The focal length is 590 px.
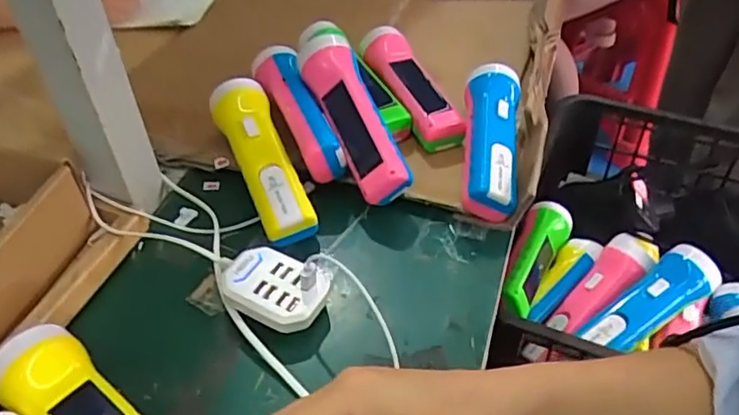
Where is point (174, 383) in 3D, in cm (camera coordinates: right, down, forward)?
(-13.1, 11.8, 39.9)

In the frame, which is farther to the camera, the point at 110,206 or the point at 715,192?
the point at 715,192

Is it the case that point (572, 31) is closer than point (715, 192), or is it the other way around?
point (715, 192)

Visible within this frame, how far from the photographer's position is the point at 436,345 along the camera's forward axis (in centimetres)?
42.0

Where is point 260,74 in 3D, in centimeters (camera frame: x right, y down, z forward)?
(-10.6, -13.0, 57.9)

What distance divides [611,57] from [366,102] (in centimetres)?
159.0

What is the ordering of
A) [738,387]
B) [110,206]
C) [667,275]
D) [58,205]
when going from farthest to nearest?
[667,275], [110,206], [58,205], [738,387]

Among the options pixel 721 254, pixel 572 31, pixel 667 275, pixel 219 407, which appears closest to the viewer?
pixel 219 407

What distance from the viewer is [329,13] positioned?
111.5cm

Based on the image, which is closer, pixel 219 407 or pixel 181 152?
pixel 219 407

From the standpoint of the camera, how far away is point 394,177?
48.3 centimetres

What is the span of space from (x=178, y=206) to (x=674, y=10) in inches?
32.70

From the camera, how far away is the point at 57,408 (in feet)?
1.13

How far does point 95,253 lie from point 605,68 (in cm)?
181.6

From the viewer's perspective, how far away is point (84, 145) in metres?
0.46

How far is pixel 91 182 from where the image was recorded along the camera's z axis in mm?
491

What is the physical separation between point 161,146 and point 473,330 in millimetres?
351

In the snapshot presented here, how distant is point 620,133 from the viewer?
802 millimetres

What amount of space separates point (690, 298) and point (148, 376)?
0.48 meters

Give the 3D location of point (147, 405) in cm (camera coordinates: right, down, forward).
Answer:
(-14.6, 13.0, 39.0)

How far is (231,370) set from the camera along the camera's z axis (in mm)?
405

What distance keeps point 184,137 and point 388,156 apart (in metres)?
0.21

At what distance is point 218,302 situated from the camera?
443 mm
